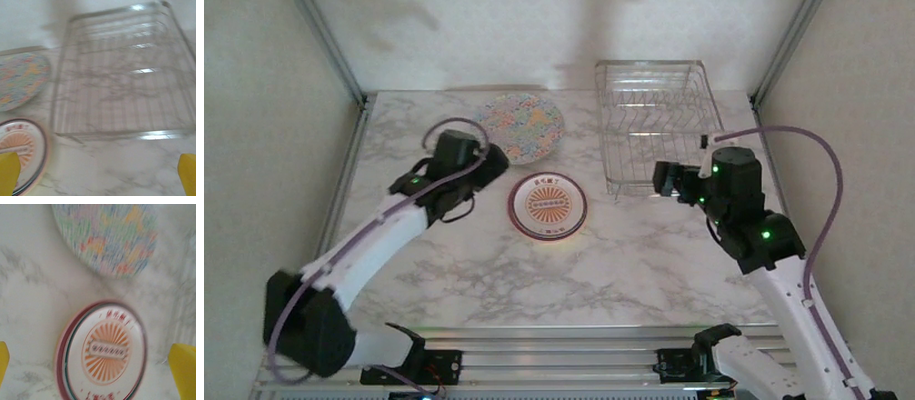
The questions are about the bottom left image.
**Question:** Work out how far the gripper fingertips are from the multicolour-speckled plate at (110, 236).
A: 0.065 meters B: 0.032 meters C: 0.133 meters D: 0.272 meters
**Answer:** D

